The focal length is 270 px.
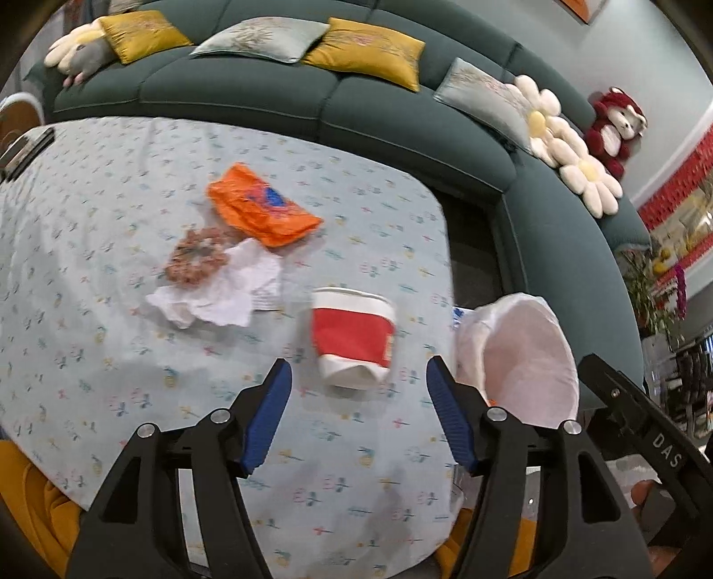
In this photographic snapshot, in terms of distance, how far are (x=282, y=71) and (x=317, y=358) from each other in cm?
90.0

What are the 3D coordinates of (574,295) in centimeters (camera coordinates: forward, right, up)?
(56.4, 57.9, -1.6)

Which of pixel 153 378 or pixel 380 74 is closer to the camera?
pixel 153 378

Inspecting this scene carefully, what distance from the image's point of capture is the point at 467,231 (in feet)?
3.811

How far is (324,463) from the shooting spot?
21.2 centimetres

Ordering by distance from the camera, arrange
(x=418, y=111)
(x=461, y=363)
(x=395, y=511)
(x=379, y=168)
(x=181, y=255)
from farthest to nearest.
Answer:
(x=418, y=111) > (x=379, y=168) > (x=461, y=363) > (x=181, y=255) > (x=395, y=511)

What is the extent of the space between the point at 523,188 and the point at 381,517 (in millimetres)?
1006

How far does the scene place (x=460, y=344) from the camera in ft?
1.035

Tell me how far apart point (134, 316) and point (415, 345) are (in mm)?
308

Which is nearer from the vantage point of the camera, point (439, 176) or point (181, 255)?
point (181, 255)

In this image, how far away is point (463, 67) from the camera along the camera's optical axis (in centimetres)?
85.2

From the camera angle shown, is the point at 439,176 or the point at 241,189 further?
the point at 439,176

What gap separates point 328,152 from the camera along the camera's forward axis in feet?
1.388

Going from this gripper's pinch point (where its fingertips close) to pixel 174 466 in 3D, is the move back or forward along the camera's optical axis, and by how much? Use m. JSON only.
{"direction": "back", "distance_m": 0.072}

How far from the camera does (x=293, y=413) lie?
227mm

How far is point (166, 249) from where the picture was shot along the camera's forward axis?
0.845 ft

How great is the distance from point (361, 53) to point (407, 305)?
0.953 meters

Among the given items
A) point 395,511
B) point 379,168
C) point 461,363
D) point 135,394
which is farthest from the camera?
point 379,168

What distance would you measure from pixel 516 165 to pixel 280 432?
3.717 feet

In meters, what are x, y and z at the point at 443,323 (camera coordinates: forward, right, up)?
(0.325, 0.106, -0.042)

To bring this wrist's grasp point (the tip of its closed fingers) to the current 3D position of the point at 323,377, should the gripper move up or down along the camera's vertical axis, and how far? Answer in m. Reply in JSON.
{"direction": "down", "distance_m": 0.041}

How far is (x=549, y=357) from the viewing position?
1.261 feet

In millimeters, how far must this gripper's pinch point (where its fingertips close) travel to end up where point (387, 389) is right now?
154

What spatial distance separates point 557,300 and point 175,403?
773 millimetres

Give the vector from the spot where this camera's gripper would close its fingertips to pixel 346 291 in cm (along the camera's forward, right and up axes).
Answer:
(13.4, -1.0, 3.3)

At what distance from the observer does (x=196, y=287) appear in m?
0.239

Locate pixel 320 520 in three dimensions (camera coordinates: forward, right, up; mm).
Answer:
(181, -34, -210)
